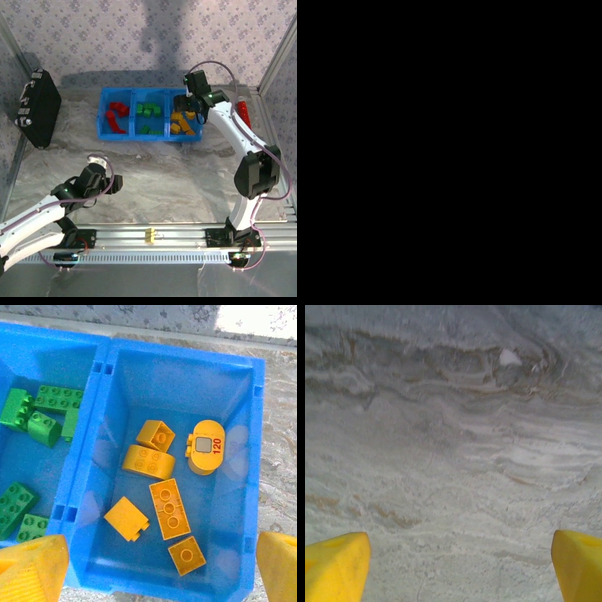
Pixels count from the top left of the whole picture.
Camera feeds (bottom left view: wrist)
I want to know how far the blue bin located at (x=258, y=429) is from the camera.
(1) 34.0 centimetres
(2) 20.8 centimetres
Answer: (2) 20.8 centimetres
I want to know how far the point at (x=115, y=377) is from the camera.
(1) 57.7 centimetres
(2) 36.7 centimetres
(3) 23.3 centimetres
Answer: (3) 23.3 centimetres
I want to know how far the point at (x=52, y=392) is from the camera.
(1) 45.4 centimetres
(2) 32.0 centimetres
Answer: (2) 32.0 centimetres
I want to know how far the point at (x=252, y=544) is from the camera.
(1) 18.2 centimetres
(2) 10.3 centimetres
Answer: (1) 18.2 centimetres
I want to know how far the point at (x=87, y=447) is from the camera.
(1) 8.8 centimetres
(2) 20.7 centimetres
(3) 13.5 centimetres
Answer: (2) 20.7 centimetres
